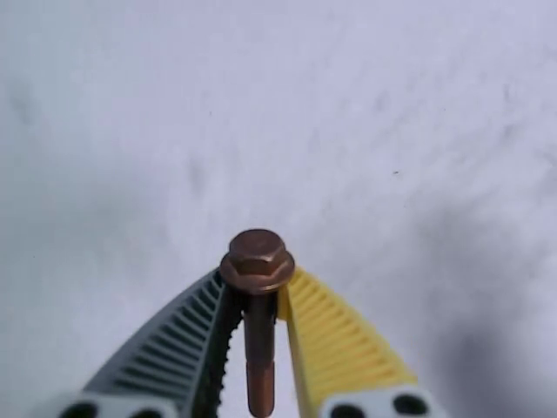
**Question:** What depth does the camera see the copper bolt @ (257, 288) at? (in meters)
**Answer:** 0.108

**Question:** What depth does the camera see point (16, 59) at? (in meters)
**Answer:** 0.227

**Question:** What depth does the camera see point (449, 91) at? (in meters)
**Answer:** 0.218

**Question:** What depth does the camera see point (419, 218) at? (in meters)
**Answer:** 0.229

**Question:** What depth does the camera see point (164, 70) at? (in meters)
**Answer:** 0.226

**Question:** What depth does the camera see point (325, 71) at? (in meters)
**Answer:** 0.221

